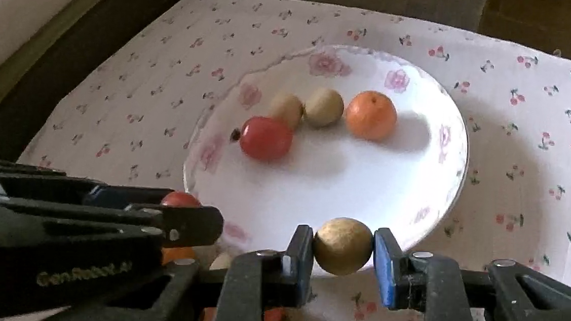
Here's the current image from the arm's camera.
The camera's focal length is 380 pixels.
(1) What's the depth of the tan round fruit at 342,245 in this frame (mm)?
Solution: The tan round fruit at 342,245 sits about 134 mm away.
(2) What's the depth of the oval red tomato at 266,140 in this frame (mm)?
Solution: The oval red tomato at 266,140 sits about 252 mm away.
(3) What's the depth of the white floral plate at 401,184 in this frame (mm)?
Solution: The white floral plate at 401,184 sits about 244 mm away.
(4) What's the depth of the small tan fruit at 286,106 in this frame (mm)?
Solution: The small tan fruit at 286,106 sits about 269 mm away.
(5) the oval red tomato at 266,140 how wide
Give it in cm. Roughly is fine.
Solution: Around 4 cm, I'd say.
